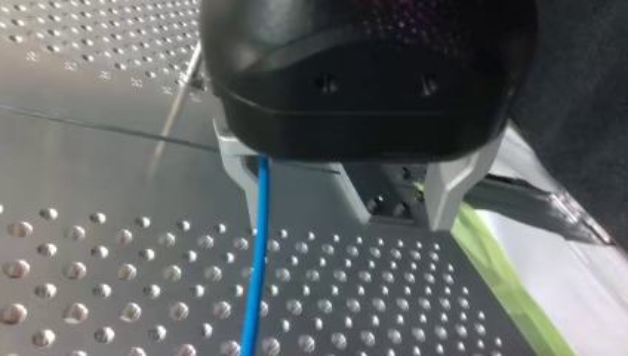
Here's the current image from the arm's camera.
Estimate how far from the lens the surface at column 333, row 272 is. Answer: I'd say 26.7 cm.
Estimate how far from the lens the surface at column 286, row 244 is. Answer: I'd say 26.3 cm.
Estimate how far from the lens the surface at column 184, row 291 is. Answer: I'd say 20.4 cm.
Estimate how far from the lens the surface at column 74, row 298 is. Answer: I'd say 17.6 cm.
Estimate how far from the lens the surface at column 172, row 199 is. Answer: I'd say 24.2 cm.
